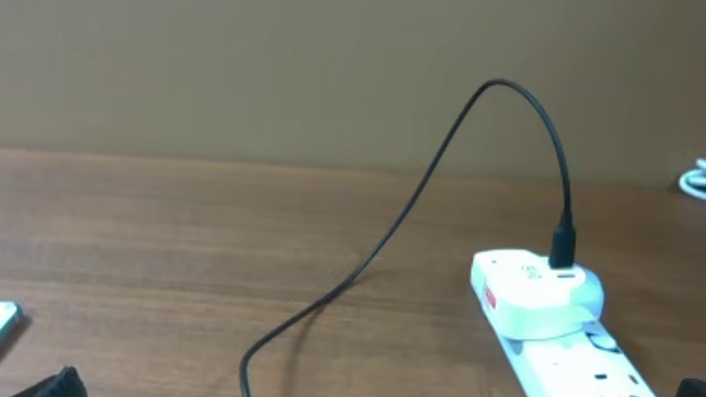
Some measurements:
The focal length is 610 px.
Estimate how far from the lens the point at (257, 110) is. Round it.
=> Approximately 0.63 metres
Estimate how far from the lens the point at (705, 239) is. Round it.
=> Approximately 0.53 metres
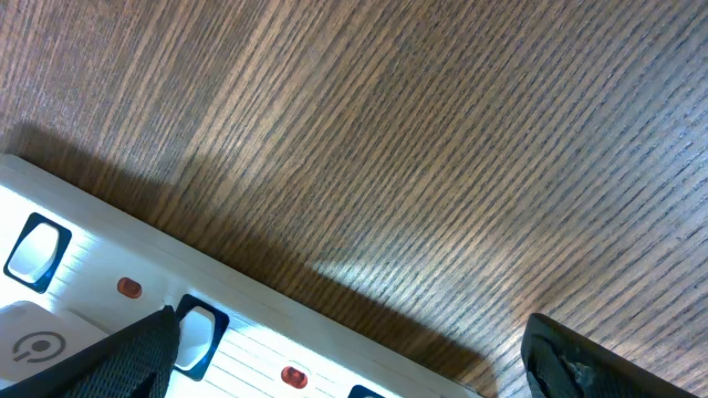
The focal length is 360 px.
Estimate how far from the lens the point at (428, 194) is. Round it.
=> Approximately 0.10 metres
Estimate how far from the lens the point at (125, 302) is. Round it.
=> Approximately 0.10 metres
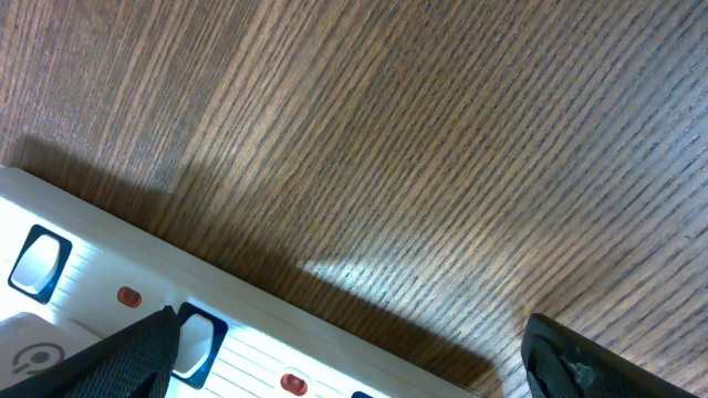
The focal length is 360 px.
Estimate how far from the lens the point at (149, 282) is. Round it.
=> Approximately 0.10 metres
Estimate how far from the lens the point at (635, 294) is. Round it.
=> Approximately 0.09 metres
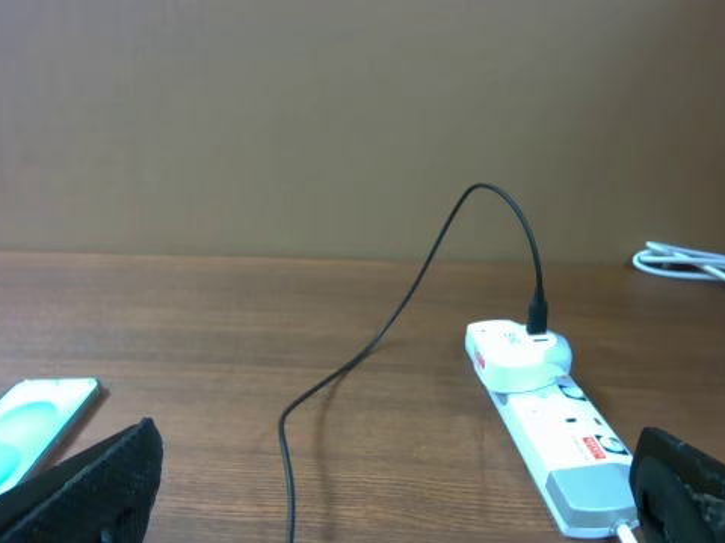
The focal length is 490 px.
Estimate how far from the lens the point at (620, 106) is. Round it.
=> Approximately 0.54 metres
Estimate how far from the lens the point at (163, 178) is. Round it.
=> Approximately 0.63 metres
